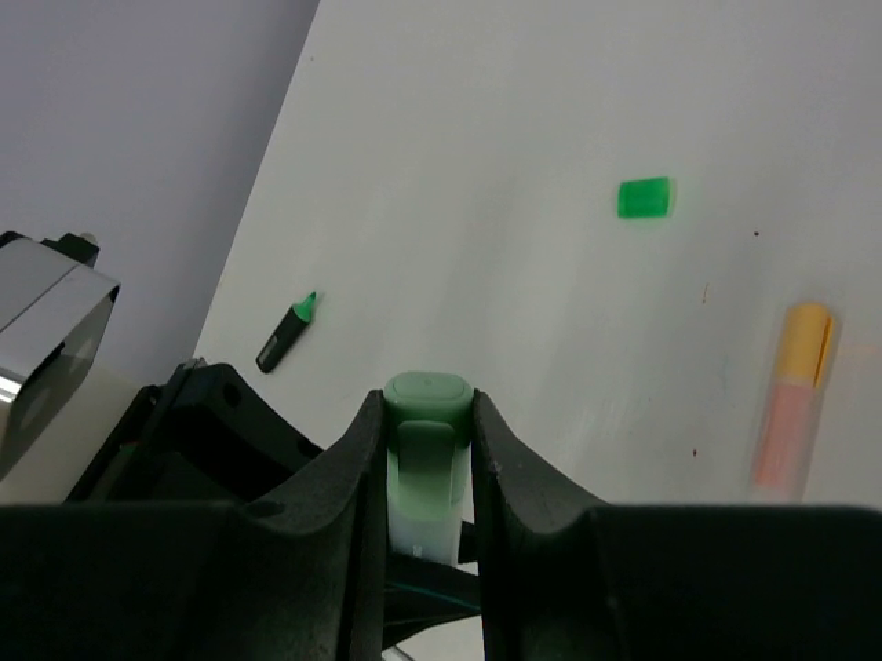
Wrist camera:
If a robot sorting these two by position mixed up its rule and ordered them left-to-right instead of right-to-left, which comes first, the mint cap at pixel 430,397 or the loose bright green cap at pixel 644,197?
the mint cap
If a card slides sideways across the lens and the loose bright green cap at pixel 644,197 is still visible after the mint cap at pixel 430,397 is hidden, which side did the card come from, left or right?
left
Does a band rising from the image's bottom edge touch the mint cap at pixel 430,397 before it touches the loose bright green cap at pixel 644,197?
yes
